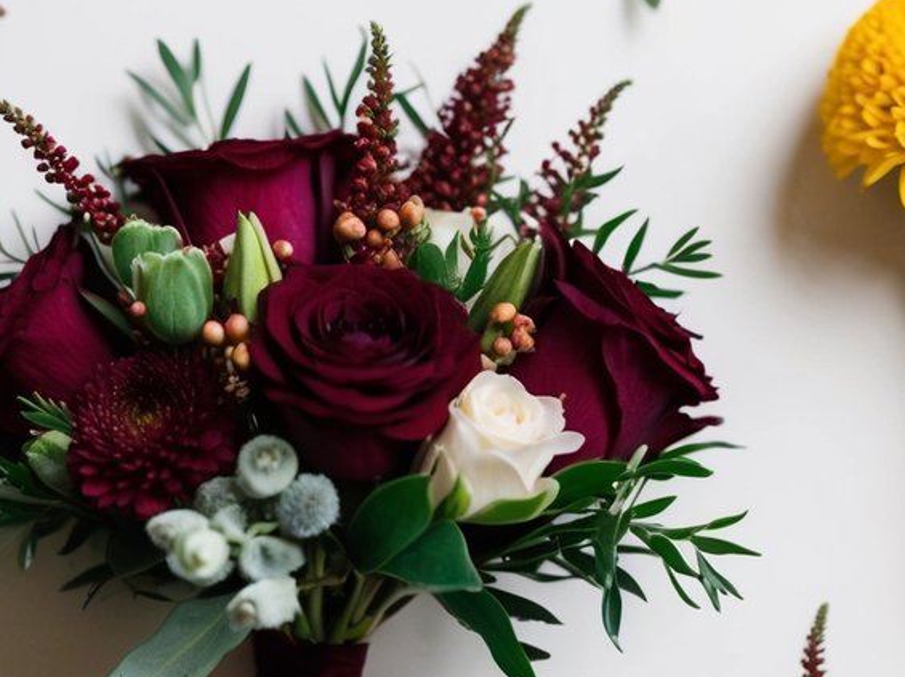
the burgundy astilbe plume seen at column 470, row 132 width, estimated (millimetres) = 17
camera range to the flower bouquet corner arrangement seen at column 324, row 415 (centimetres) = 56.8
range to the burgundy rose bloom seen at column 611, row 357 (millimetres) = 595
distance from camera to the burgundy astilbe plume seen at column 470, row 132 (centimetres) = 64.4
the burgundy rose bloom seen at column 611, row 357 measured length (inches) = 2.3
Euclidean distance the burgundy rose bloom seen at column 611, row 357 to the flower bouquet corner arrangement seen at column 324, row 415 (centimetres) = 7.3
